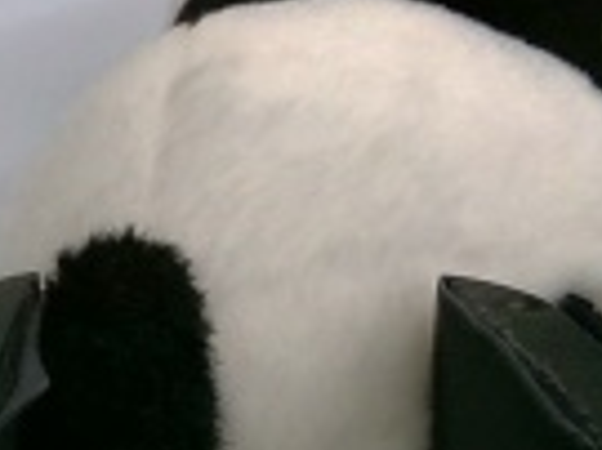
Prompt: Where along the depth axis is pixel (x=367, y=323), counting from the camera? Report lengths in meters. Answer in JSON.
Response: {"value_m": 0.099}

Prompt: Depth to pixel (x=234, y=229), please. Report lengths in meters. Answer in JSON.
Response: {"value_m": 0.107}

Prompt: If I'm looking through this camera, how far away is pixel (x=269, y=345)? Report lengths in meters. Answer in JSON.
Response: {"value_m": 0.098}

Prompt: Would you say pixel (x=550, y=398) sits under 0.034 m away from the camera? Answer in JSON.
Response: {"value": false}

